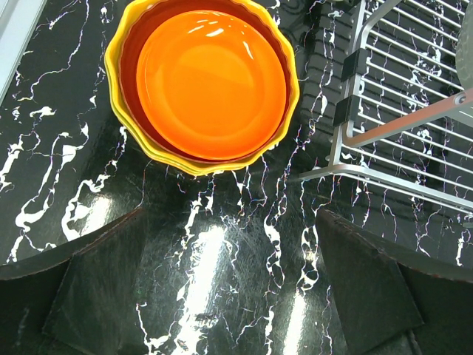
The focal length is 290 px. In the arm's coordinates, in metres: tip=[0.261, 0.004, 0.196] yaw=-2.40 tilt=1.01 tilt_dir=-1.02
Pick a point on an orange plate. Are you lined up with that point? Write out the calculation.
Orange plate: at (211, 83)
Where the gripper would land, going straight down: (187, 215)
Error right in the image ~ 0.011 m
Error up in the image ~ 0.134 m
Image right, in the arm's axes = (cos(yaw), sin(yaw)) = (cos(-2.40), sin(-2.40)) = (-0.737, -0.675)
Image up, in the arm's axes = (-sin(yaw), cos(yaw)) = (0.675, -0.737)
Move = error right * image right + error up * image up = 0.011 * (-0.737, -0.675) + 0.134 * (0.675, -0.737) = (0.082, -0.106) m
New position = tip + move = (0.261, 0.004) + (0.082, -0.106) = (0.343, -0.102) m
Length of the move = sqrt(0.082**2 + (-0.106)**2) = 0.134 m
Lined up (within 0.02 m)? 0.134 >= 0.02, so no
